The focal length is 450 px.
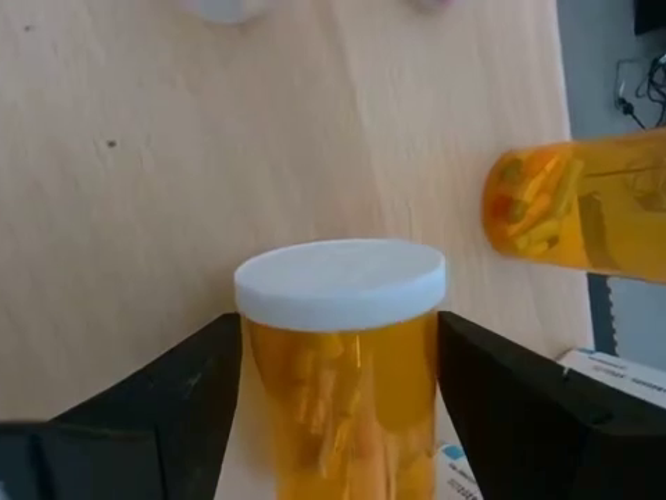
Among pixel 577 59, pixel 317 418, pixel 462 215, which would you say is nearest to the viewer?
pixel 317 418

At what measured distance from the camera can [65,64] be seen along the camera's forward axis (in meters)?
0.09

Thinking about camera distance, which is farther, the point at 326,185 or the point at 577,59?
the point at 577,59

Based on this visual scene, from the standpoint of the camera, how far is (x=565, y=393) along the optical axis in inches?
2.69

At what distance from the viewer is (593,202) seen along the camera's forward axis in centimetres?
12.5

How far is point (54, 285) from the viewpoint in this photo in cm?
9.0

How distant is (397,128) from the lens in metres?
0.13

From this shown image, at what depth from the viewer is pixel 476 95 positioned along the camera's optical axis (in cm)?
14.5

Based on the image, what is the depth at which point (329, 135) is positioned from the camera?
12.0cm

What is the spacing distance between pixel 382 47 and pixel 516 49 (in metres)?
0.06

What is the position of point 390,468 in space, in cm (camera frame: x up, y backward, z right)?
(-4.2, -8.7, 1.1)

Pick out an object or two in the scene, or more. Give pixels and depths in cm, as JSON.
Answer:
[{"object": "shelf", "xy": [54, 181], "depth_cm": 8.8}, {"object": "orange bottle", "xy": [335, 364], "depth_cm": 8.1}]

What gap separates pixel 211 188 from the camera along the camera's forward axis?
0.10 m

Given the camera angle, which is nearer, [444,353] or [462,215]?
[444,353]

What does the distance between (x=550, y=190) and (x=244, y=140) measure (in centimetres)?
9.0

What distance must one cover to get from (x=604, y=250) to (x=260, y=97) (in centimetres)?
9.8

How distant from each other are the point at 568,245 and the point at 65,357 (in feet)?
0.44

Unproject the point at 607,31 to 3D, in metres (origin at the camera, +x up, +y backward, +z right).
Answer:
(0.828, -1.793, 1.031)
